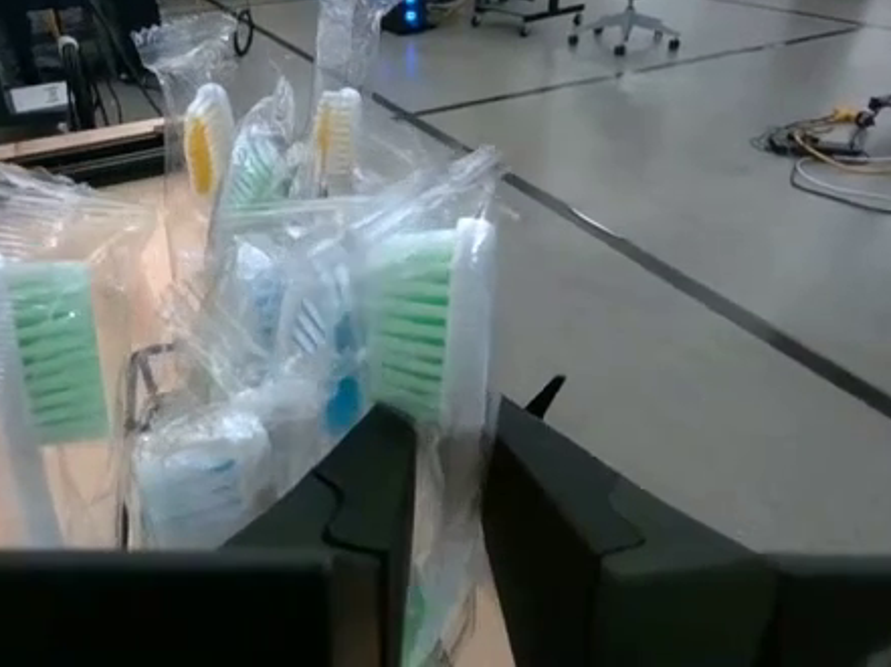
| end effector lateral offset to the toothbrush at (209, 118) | Left 0.06 m. |
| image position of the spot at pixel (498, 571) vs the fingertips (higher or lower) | Lower. |
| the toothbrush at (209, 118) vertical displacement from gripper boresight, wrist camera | Up 0.04 m. |
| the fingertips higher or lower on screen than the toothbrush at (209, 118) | Lower. |
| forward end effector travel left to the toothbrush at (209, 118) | 0.09 m. |
